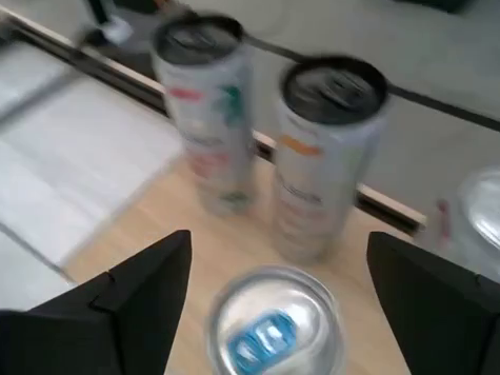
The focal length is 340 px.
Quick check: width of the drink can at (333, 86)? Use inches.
1.9
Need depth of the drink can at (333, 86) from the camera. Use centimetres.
16.8
